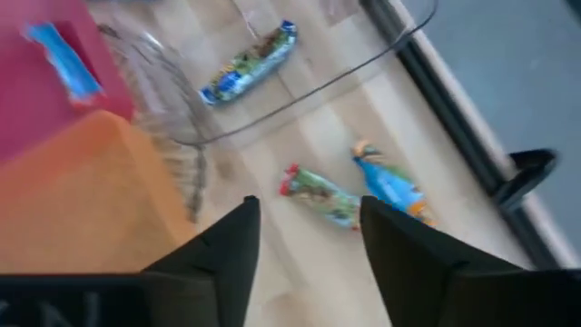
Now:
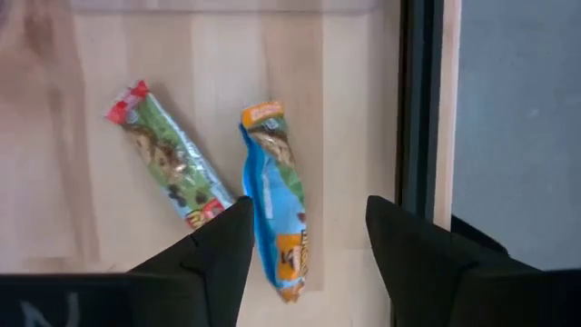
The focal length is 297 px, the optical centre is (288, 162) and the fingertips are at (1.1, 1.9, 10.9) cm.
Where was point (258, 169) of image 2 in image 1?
[375, 176]
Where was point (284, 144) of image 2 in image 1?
[383, 156]
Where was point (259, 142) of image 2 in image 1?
[368, 161]
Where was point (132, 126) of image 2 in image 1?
[296, 190]
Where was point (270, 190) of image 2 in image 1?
[389, 185]
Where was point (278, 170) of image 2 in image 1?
[387, 171]
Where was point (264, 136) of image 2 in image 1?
[371, 156]
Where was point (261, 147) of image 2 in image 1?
[370, 164]
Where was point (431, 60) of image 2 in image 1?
[431, 73]
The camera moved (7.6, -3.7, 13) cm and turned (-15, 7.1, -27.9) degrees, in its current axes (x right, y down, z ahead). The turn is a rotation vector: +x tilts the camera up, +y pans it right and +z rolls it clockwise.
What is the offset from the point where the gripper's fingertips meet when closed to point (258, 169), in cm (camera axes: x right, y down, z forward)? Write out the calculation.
Match in image 1: (375, 176)
Lens distortion: small
With the camera's turn undone = (375, 176) rotated by (15, -7.1, 27.9) degrees = (340, 131)
Disparity in x = 340 − 258 = 82 px
Pixels from centre = 340 − 288 = 52 px
Depth = (focal length × move right − pixels from centre × move ahead) ÷ disparity = (297 × 7.6 − 52 × 13) ÷ 82 = (2257.2 − 676) ÷ 82 = 1581.2 ÷ 82 = 19.3 cm
Right of the camera = (x − centre x) × depth ÷ focal length = (258 − 288) × 19.3 ÷ 297 = -1.9 cm
Down from the camera = (y − centre y) × depth ÷ focal length = (169 − 162) × 19.3 ÷ 297 = 0.5 cm
From the fingertips = (right, down, depth) − fingertips = (-1.9, 0.5, 19.3) − (1.1, 1.9, 10.9) = (-3.0, -1.4, 8.4) cm
Would the fingertips close on that exact spot? no
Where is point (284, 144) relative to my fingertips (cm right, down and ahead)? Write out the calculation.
Match in image 1: (383, 156)
Lens distortion: small
With the camera's turn undone = (383, 156) rotated by (15, -7.1, 27.9) degrees = (357, 117)
Disparity in x = 357 − 284 = 73 px
Pixels from centre = 357 − 288 = 69 px
Depth = (focal length × move right − pixels from centre × move ahead) ÷ disparity = (297 × 7.6 − 69 × 13) ÷ 73 = (2257.2 − 897) ÷ 73 = 1360.2 ÷ 73 = 18.6 cm
Right of the camera = (x − centre x) × depth ÷ focal length = (284 − 288) × 18.6 ÷ 297 = -0.3 cm
Down from the camera = (y − centre y) × depth ÷ focal length = (144 − 162) × 18.6 ÷ 297 = -1.1 cm
From the fingertips = (right, down, depth) − fingertips = (-0.3, -1.1, 18.6) − (1.1, 1.9, 10.9) = (-1.4, -3.0, 7.7) cm
Would the fingertips close on that exact spot? no
